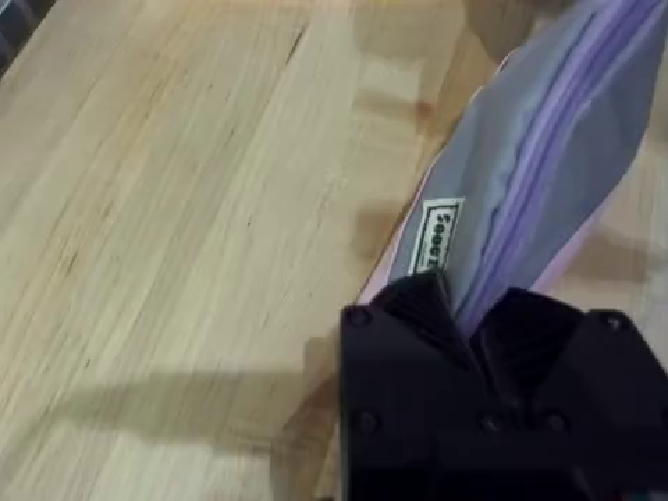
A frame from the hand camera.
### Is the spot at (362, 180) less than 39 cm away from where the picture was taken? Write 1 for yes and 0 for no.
1

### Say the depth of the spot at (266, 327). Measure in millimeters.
247 mm

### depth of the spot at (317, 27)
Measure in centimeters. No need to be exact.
31 cm

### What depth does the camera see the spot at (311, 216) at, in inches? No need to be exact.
11 in

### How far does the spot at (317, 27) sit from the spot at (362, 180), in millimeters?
106 mm

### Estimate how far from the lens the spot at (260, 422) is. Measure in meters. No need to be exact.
0.23 m

